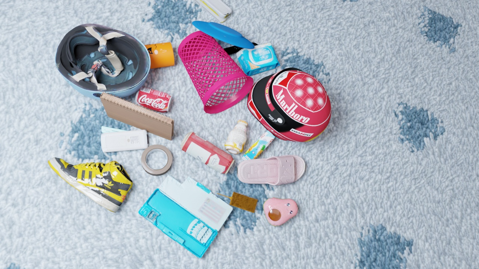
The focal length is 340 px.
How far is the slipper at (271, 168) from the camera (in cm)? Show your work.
Edges: (237, 173), (305, 168)
Physical size across the line of sight ≈ 21.6 cm
Apparent size = √((305 - 237)² + (173 - 168)²) = 68 px
Distance from the camera = focal length × physical size / apparent size = 340 × 21.6 / 68 = 108.0 cm
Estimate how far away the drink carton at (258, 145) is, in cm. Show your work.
Edges: (271, 132), (244, 160)
Physical size across the line of sight ≈ 12.6 cm
Apparent size = √((271 - 244)² + (160 - 132)²) = 39 px
Distance from the camera = focal length × physical size / apparent size = 340 × 12.6 / 39 = 109.8 cm
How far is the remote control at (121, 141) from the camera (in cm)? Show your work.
Edges: (100, 143), (147, 138)
Physical size across the line of sight ≈ 14.4 cm
Apparent size = √((147 - 100)² + (143 - 138)²) = 47 px
Distance from the camera = focal length × physical size / apparent size = 340 × 14.4 / 47 = 104.2 cm
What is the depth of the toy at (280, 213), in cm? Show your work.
Edges: (263, 209), (298, 209)
Physical size across the line of sight ≈ 10.9 cm
Apparent size = 298 - 263 = 35 px
Distance from the camera = focal length × physical size / apparent size = 340 × 10.9 / 35 = 105.9 cm
